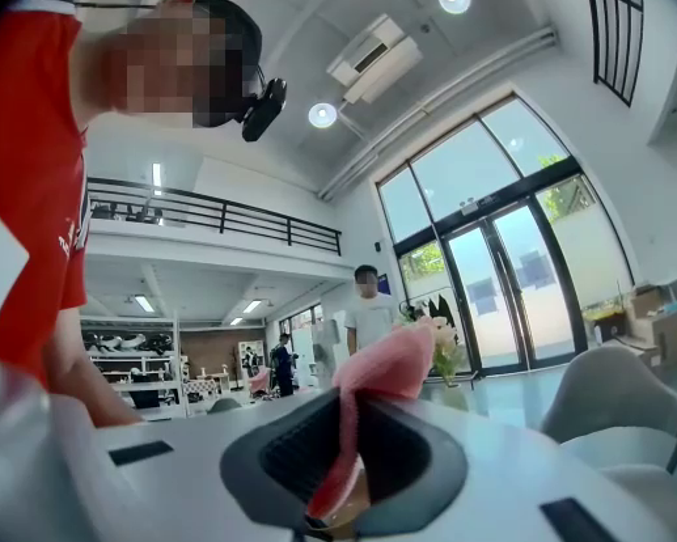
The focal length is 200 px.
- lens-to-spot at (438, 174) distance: 3.3 metres
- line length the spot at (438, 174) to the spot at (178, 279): 5.3 metres
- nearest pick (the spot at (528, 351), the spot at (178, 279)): the spot at (528, 351)
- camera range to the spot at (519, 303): 2.1 metres
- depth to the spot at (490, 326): 2.4 metres
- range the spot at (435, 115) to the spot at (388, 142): 1.0 metres
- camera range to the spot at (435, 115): 3.0 metres
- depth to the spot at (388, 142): 3.6 metres
